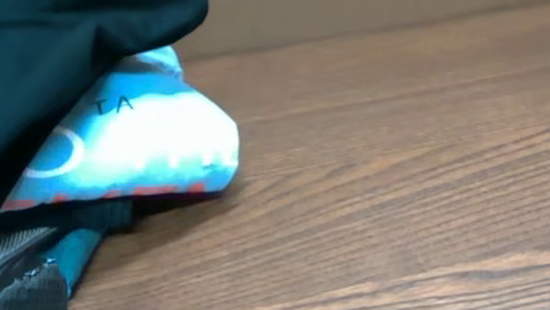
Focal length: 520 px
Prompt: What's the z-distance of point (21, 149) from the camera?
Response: About 27.0 centimetres from the camera.

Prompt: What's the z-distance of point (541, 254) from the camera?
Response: About 30.8 centimetres from the camera.

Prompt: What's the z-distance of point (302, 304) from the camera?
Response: About 30.8 centimetres from the camera.

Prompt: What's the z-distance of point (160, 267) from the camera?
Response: About 35.0 centimetres from the camera.

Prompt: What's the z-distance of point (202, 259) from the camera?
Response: About 35.0 centimetres from the camera.

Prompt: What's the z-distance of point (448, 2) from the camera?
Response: About 60.8 centimetres from the camera.

